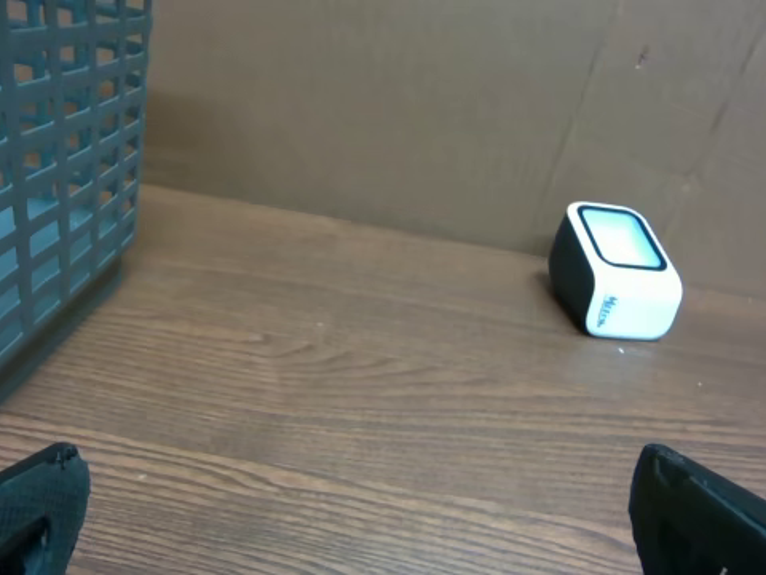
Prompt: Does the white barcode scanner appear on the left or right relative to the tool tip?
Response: right

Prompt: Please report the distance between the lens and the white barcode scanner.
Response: 0.456 m

